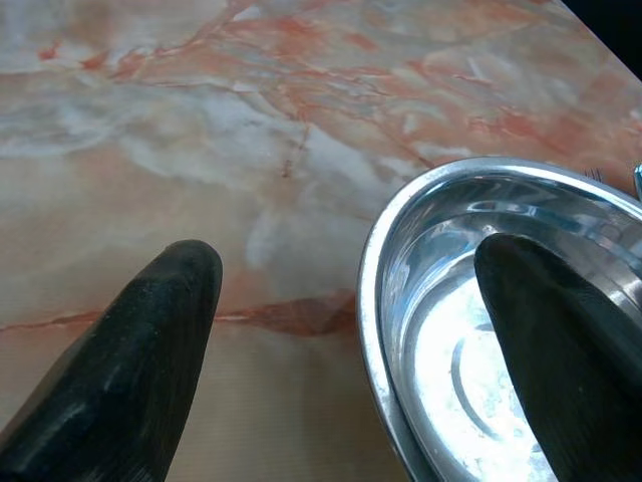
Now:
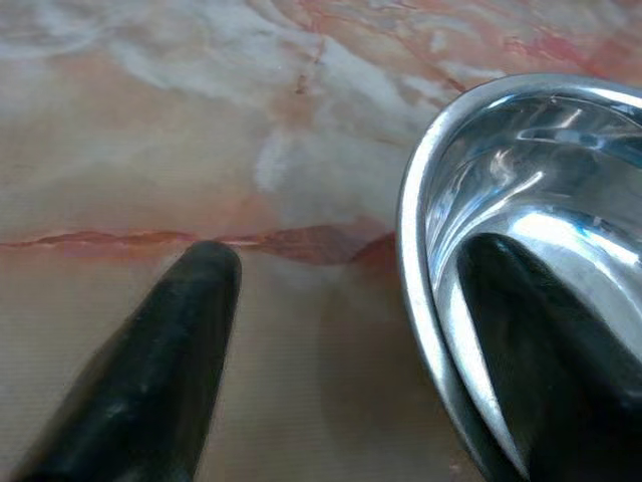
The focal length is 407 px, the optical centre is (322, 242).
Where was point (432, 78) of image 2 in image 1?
[405, 158]
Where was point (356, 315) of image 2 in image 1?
[336, 382]
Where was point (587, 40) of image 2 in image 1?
[544, 117]
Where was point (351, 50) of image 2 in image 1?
[332, 136]
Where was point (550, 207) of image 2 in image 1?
hidden
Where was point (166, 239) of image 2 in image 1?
hidden
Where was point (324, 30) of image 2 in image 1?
[308, 118]
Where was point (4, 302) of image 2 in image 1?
[20, 379]
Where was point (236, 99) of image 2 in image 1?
[229, 185]
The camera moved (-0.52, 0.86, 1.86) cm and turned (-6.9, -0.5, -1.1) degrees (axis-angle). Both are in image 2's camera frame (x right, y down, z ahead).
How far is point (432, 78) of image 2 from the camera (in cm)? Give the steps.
Same point in image 1: (405, 158)
Lens distortion: small
With the camera's turn undone = (405, 158) rotated by (6.9, 0.5, 1.1) degrees = (414, 107)
Parallax in y = 107 - 78 = 29 px
Pixels from centre = 107 - 242 = -135 px
Depth = (focal length × move down - pixels from centre × move ahead) / parallax = (407 × 0.86 - (-135) × 1.86) / 29 = (350.02 - (-251.1)) / 29 = 601.12 / 29 = 20.7 cm
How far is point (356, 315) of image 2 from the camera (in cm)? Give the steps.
Same point in image 1: (336, 382)
Lens distortion: small
With the camera's turn undone = (336, 382) rotated by (6.9, 0.5, 1.1) degrees = (337, 329)
Parallax in x = 337 - 356 = -19 px
Pixels from centre = 337 - 322 = 15 px
Depth = (focal length × move right - pixels from centre × move ahead) / parallax = (407 × (-0.52) - 15 × 1.86) / (-19) = (-211.64 - 27.9) / (-19) = -239.54 / (-19) = 12.6 cm
